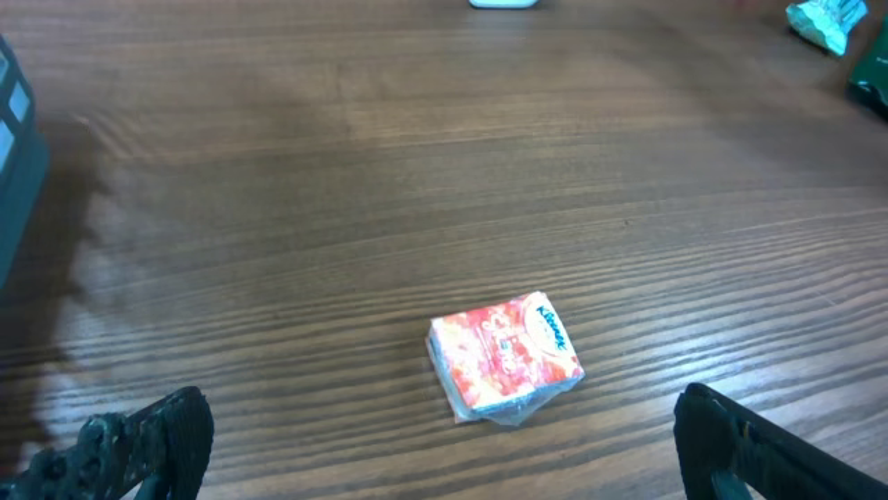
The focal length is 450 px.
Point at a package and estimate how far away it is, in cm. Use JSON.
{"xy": [501, 349], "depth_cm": 23.8}
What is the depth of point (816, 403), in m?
0.288
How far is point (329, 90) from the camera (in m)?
0.364
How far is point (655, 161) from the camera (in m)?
0.388
